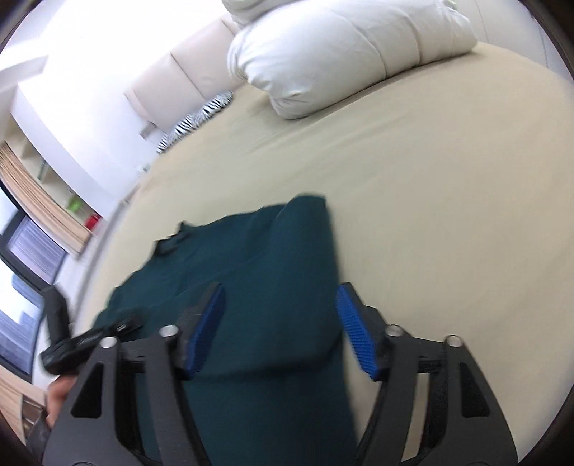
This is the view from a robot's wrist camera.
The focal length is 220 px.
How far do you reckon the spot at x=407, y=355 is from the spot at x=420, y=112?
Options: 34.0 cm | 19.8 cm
34.0 cm
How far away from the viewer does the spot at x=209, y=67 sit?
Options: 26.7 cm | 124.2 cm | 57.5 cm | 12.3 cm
124.2 cm
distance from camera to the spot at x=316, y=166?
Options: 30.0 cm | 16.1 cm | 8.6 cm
30.0 cm
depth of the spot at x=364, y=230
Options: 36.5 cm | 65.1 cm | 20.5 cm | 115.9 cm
20.5 cm
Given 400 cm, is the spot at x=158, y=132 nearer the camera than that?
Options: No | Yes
Yes
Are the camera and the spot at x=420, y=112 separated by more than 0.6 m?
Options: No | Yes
No
